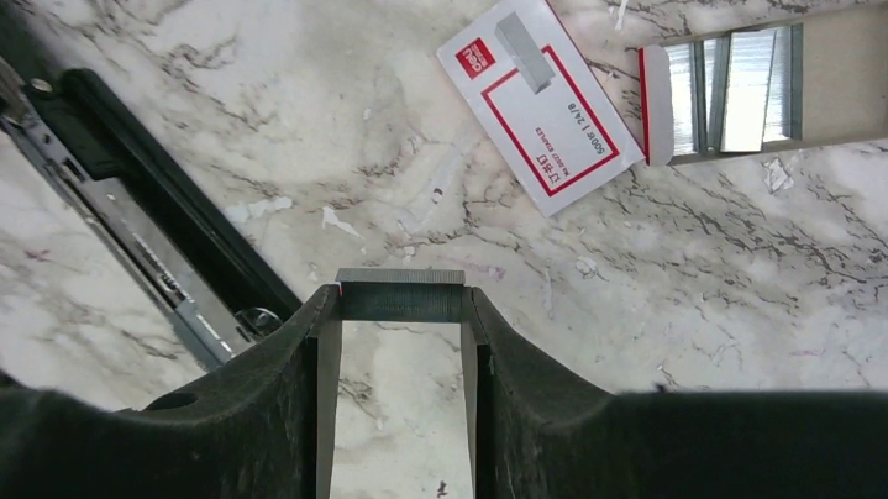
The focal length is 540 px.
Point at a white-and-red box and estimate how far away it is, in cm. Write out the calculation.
Location: (511, 59)
Edges: (483, 15), (597, 187)
Apparent size = sqrt((597 - 483)**2 + (187 - 15)**2) = 206 px
Physical size ~ 6.8 cm
Depth = focal length * physical size / apparent size = 540 * 6.8 / 206 = 17.8 cm
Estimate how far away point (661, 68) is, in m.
0.164
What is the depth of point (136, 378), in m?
0.261
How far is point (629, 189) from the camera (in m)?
0.188
